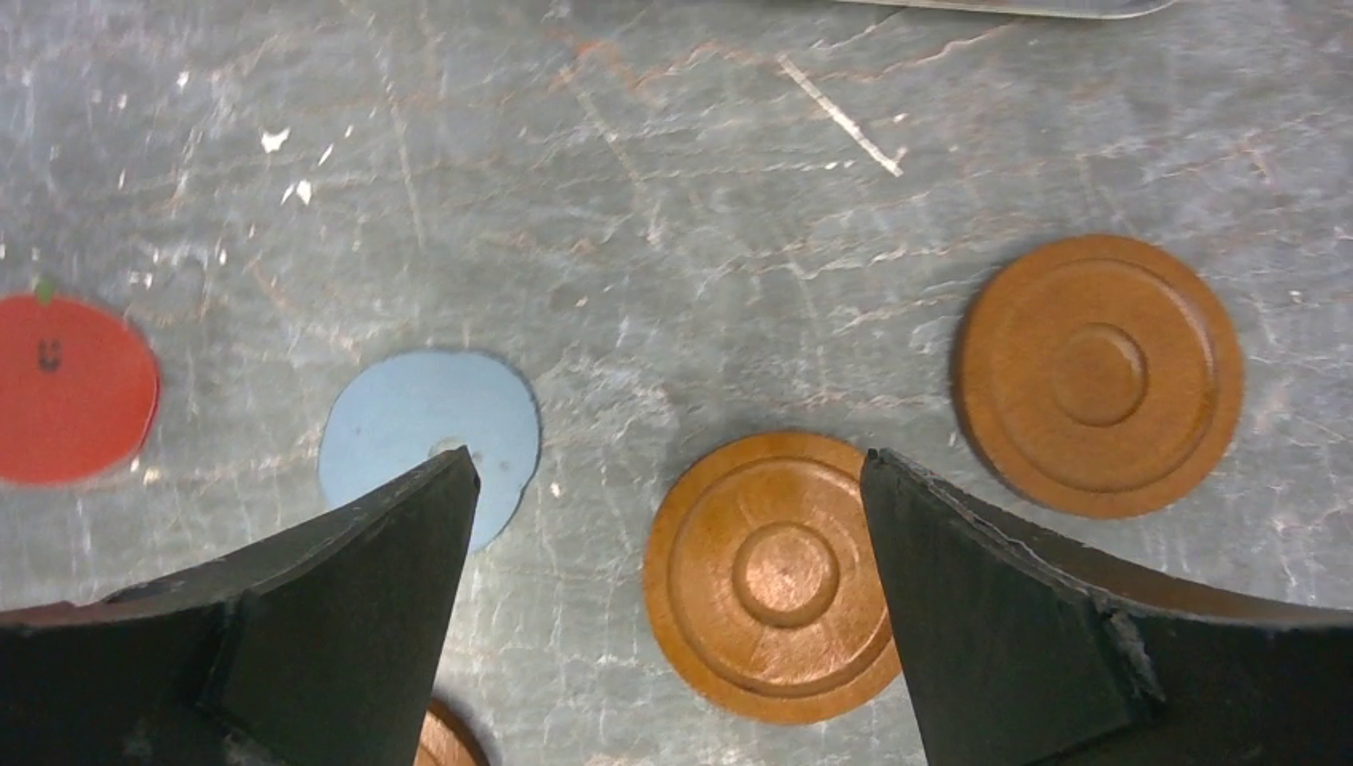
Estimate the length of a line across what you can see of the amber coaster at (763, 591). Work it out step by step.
Physical span ~ 10.7 cm
Edges: (738, 440), (788, 721)
Span in the image = sqrt((788 - 738)**2 + (721 - 440)**2) = 285 px
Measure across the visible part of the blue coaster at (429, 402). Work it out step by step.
Physical span ~ 8.5 cm
Edges: (332, 407), (534, 469)
Span in the image = sqrt((534 - 332)**2 + (469 - 407)**2) = 211 px
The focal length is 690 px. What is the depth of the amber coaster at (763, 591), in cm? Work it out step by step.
Distance = focal length * physical span / span in the image = 690 * 10.7 / 285 = 25.9 cm
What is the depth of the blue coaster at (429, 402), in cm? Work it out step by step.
Distance = focal length * physical span / span in the image = 690 * 8.5 / 211 = 27.8 cm
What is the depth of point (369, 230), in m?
0.278
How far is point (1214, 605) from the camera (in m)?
0.066
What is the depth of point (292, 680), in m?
0.079
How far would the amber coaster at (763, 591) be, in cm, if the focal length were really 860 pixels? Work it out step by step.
Distance = focal length * physical span / span in the image = 860 * 10.7 / 285 = 32.3 cm
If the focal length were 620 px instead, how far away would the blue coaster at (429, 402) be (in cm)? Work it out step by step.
Distance = focal length * physical span / span in the image = 620 * 8.5 / 211 = 25.0 cm
